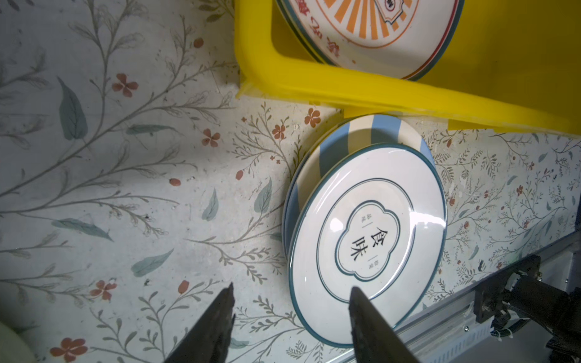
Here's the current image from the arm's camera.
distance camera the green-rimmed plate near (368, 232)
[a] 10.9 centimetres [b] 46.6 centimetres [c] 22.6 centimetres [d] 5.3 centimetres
c
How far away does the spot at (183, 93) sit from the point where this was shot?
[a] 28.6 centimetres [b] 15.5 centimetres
b
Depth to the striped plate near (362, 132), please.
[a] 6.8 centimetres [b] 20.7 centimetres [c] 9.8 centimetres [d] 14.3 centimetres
b
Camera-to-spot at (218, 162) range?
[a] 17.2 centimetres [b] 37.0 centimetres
a
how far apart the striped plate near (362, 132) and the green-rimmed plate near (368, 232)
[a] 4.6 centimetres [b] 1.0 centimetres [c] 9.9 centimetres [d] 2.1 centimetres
c
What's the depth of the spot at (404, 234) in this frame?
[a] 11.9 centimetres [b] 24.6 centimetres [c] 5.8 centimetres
b
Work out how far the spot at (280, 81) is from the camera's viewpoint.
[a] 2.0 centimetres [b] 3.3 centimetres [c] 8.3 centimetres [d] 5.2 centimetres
c
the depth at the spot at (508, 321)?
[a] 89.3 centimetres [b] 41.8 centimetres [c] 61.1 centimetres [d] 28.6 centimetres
b
